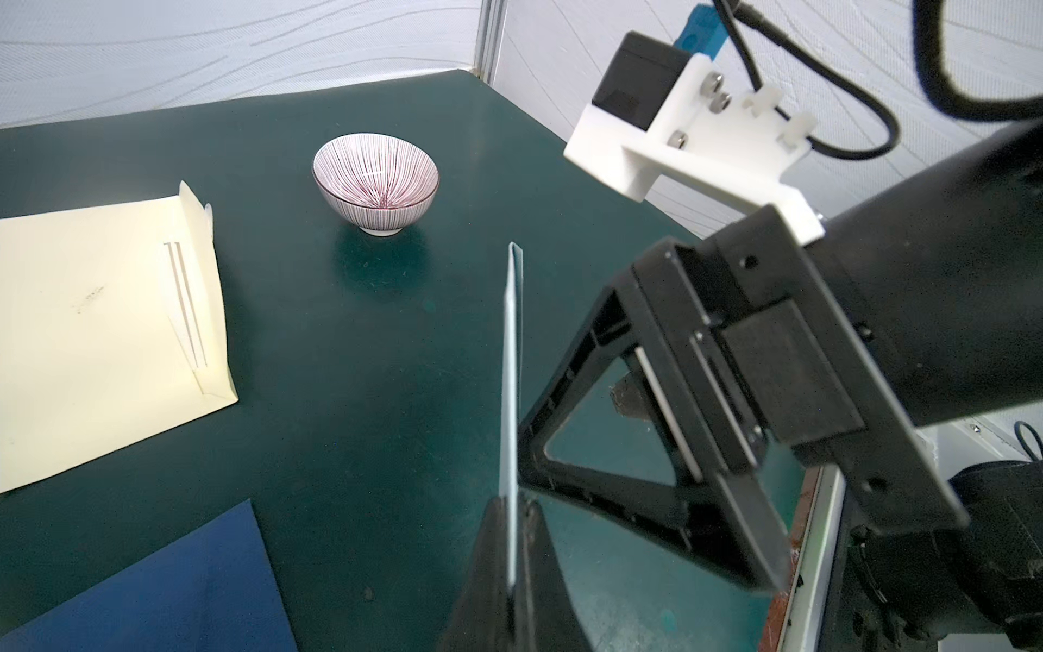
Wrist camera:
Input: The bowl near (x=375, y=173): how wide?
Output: Approximately 113 millimeters.
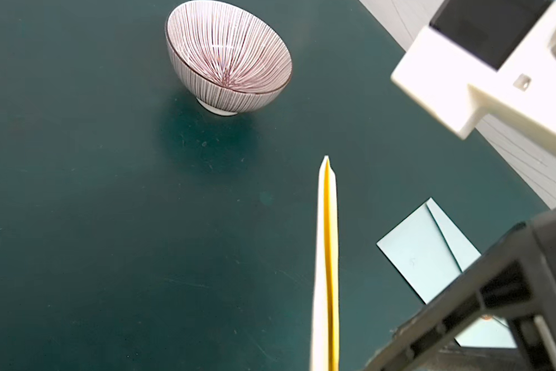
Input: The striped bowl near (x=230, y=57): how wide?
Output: Approximately 114 millimeters.
